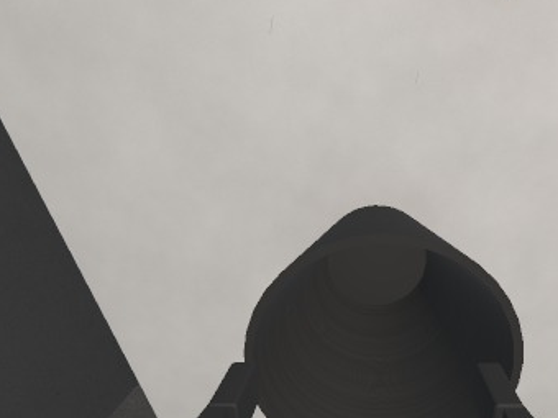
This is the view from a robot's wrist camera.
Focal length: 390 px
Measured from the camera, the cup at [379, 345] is 19 centimeters away.
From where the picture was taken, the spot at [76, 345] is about 67 centimeters away.
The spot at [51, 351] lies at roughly 63 centimeters from the camera.
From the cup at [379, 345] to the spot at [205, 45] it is 18 centimeters.
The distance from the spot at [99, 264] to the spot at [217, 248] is 7 centimeters.
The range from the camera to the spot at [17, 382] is 57 centimeters.
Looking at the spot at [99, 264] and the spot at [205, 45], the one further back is the spot at [99, 264].
